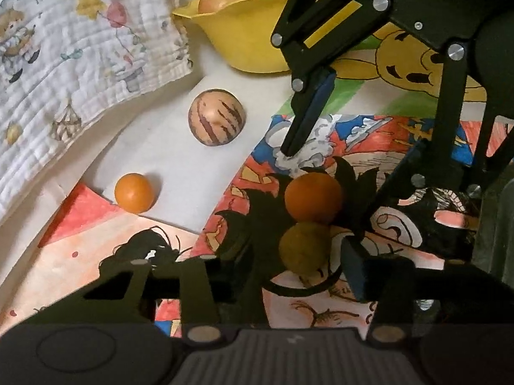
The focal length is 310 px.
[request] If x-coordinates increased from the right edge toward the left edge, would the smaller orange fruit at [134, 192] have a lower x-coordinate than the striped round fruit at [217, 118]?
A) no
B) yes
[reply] A
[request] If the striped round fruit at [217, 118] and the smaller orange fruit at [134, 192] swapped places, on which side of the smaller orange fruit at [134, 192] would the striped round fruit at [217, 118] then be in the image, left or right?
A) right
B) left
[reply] B
